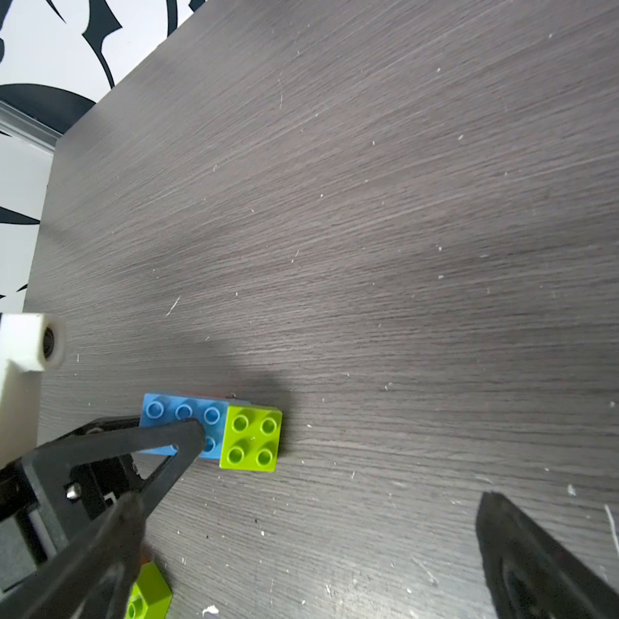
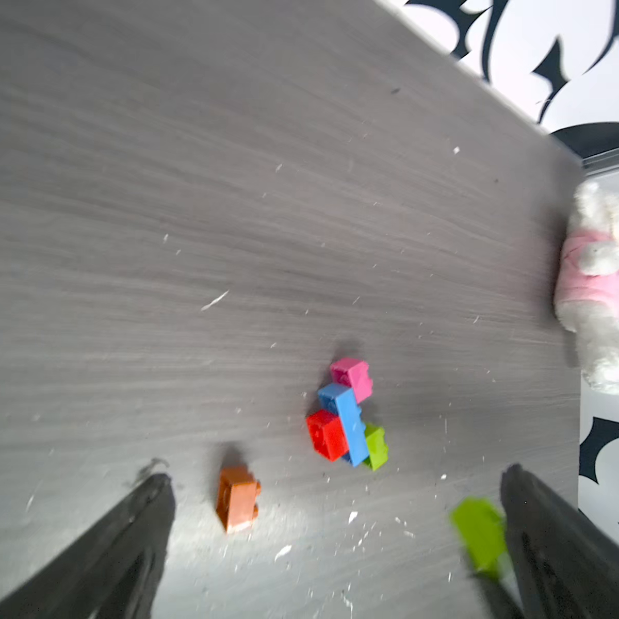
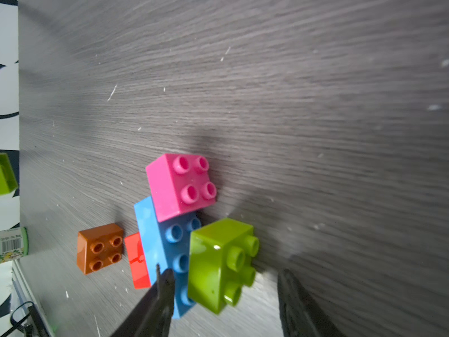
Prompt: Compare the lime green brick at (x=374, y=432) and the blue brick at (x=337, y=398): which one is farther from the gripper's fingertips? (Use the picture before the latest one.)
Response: The lime green brick.

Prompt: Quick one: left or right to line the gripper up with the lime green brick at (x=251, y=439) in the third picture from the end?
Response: Left.

